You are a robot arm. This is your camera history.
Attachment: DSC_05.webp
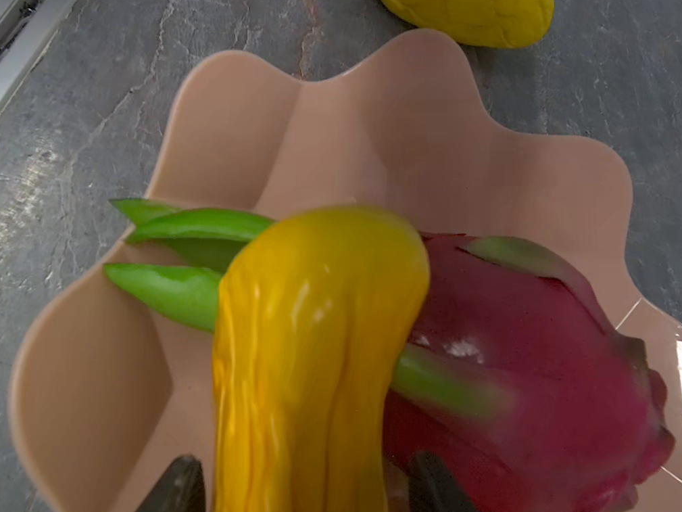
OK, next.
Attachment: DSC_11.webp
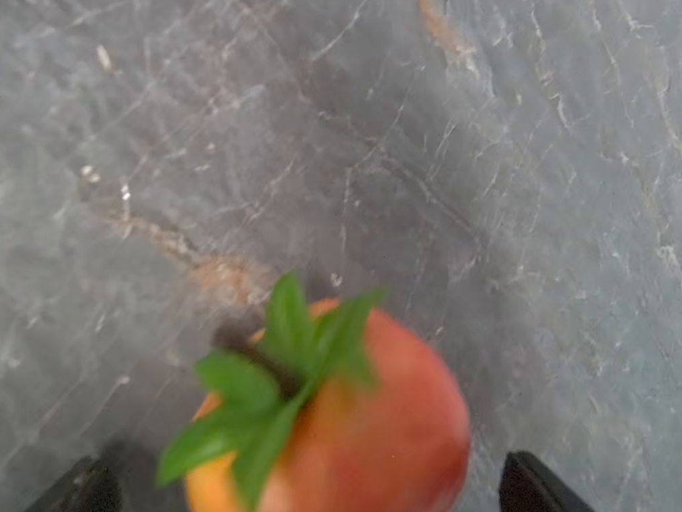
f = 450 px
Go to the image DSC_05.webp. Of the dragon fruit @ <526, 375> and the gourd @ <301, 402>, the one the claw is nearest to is the gourd.
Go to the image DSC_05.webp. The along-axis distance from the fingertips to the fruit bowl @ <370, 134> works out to 13.0 cm.
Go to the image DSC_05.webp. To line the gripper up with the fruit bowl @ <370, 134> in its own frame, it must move 3.2 cm up.
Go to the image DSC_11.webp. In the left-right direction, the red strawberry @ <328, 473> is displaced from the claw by 0.4 cm right.
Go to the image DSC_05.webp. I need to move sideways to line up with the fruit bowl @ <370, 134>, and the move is 3.0 cm right.
